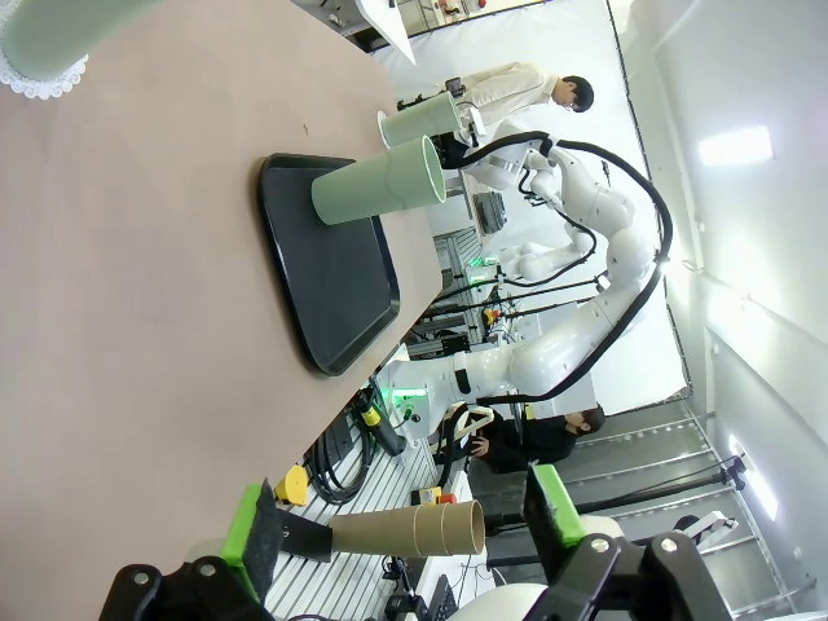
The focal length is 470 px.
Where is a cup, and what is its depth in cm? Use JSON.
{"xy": [401, 180], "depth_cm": 52.0}
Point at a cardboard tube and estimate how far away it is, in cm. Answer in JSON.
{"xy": [378, 531], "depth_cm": 66.7}
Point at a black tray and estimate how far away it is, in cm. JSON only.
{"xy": [338, 274], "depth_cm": 61.9}
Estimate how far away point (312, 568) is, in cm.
64.0
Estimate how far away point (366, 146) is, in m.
0.866
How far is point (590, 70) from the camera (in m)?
2.605
